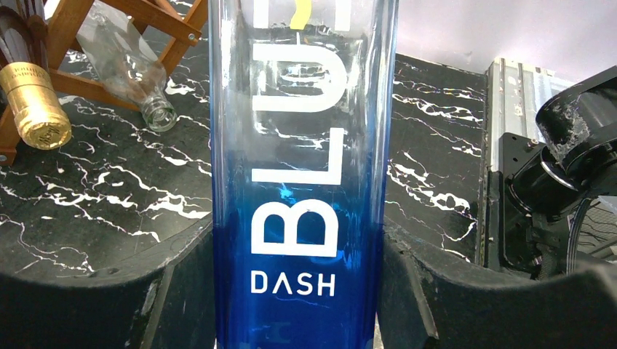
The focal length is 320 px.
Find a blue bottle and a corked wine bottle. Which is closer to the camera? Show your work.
Blue bottle: at (303, 51), depth ~ 9.5 cm
Corked wine bottle: at (41, 120), depth ~ 20.5 cm
Comparison: 9.5 < 20.5
Closer: blue bottle
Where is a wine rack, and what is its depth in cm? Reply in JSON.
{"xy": [65, 25], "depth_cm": 28.7}
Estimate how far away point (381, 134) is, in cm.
10.0
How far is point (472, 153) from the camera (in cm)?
40.4
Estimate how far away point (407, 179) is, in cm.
36.9
